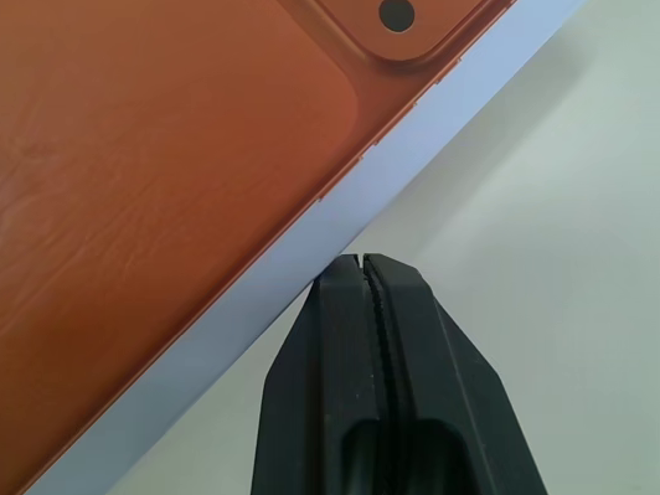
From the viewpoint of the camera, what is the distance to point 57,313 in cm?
8.7

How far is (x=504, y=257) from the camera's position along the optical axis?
140 mm

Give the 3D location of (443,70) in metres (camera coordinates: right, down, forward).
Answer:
(0.022, -0.034, 0.093)

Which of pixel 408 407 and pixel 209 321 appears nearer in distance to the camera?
pixel 408 407

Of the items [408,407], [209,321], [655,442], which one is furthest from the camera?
[655,442]

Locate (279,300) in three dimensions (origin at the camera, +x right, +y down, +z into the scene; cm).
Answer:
(-0.9, 0.9, 8.5)

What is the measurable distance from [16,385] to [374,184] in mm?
73

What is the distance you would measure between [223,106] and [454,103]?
44mm

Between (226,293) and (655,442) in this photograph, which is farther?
(655,442)

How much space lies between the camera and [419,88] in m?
0.09

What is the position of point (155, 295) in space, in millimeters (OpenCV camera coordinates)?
(-32, 9, 90)

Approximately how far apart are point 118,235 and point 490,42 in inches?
3.09

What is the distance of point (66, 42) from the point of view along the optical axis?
0.288 feet

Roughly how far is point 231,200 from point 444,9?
5.6 centimetres

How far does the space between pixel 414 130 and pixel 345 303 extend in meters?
0.04

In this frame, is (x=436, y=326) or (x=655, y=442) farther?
(x=655, y=442)

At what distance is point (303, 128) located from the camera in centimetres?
9.7

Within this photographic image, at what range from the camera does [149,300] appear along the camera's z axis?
0.09 metres

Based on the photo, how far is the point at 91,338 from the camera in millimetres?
88

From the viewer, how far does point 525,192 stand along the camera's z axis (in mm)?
142

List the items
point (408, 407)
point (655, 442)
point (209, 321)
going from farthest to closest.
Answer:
point (655, 442) → point (209, 321) → point (408, 407)

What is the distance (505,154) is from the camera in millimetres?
141
